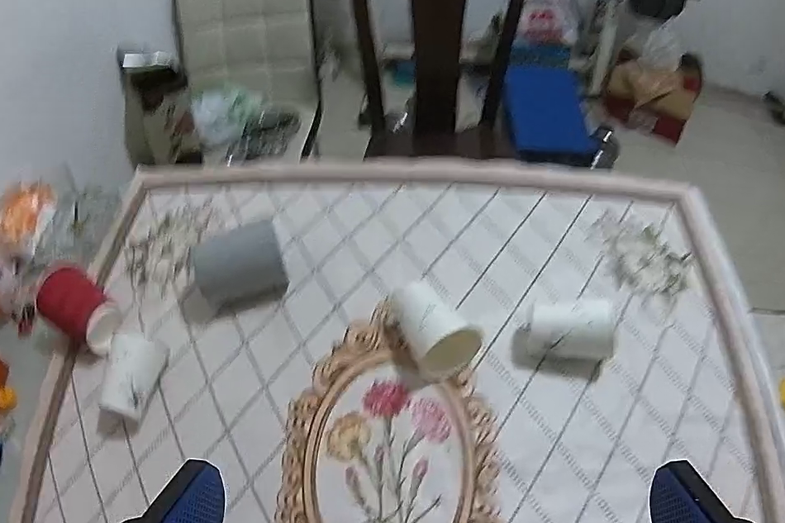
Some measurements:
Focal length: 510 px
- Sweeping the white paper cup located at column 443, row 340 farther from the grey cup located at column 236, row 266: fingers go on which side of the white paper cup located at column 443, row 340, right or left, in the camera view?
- Left
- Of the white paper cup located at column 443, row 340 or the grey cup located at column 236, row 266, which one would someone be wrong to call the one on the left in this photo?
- The white paper cup
